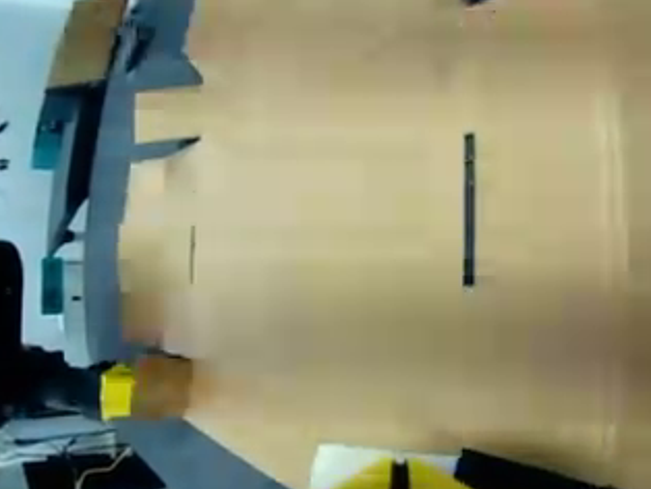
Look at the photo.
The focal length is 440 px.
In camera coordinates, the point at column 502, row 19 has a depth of 0.11 meters.
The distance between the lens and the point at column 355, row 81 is 0.16 meters.
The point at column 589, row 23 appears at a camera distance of 0.09 meters.
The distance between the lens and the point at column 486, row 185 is 0.11 meters.
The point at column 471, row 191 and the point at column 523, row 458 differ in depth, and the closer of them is the point at column 523, row 458.
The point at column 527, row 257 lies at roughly 0.10 meters from the camera.
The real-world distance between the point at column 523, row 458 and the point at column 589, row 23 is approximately 0.12 meters.
